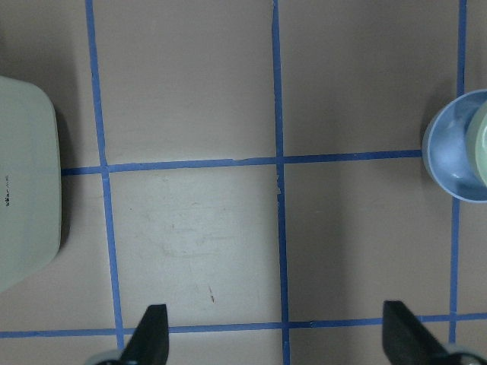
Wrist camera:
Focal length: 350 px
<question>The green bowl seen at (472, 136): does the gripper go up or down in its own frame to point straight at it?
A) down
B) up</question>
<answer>B) up</answer>
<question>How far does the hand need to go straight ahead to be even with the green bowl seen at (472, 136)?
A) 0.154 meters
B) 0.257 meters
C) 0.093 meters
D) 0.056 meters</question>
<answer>B) 0.257 meters</answer>
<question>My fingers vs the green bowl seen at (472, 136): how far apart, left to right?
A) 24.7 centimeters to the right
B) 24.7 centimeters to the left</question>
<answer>A) 24.7 centimeters to the right</answer>
